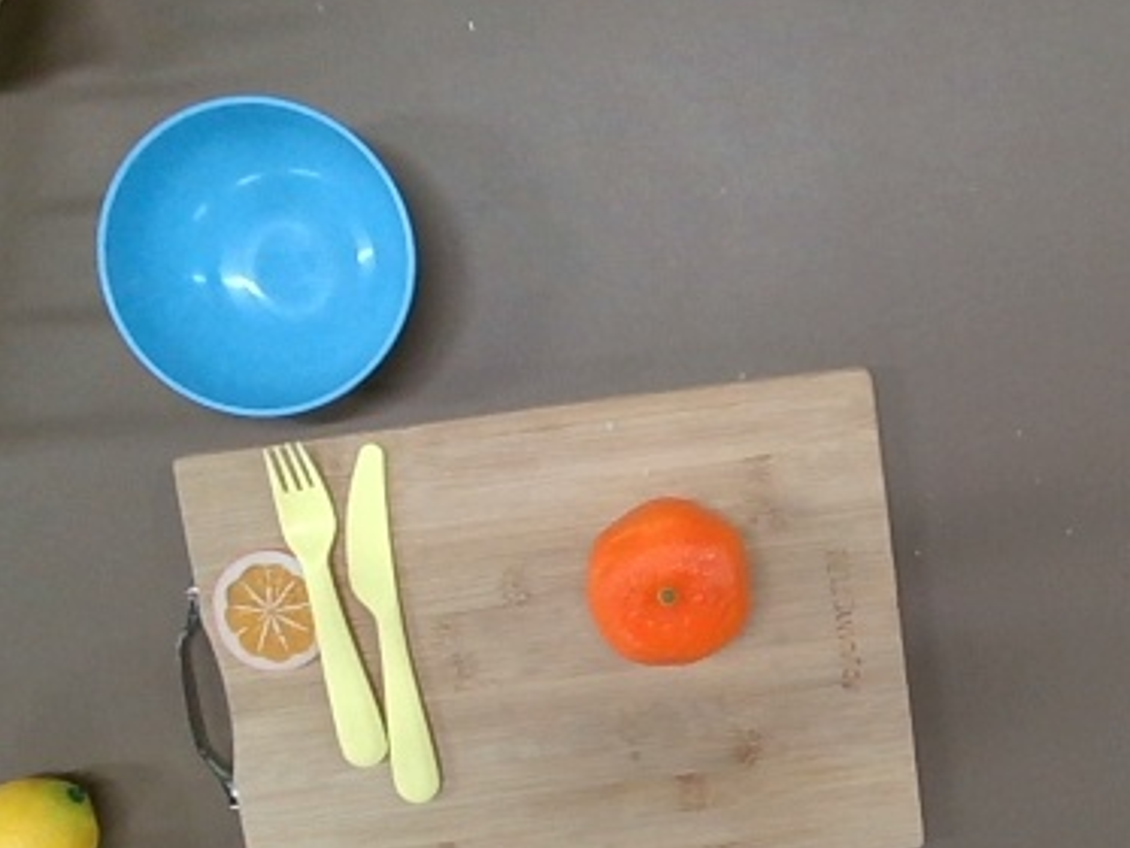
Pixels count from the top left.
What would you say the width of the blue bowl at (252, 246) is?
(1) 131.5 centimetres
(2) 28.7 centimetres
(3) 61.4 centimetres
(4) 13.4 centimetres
(4) 13.4 centimetres
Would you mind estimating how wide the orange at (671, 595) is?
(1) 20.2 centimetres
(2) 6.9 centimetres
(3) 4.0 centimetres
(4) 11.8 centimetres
(2) 6.9 centimetres
